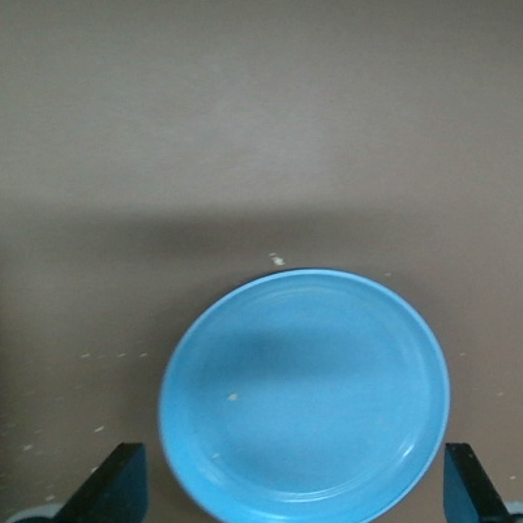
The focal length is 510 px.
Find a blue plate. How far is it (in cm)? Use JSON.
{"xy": [305, 394], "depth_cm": 36.4}
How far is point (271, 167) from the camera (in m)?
0.338
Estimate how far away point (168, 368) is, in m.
0.325
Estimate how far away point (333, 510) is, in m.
0.372
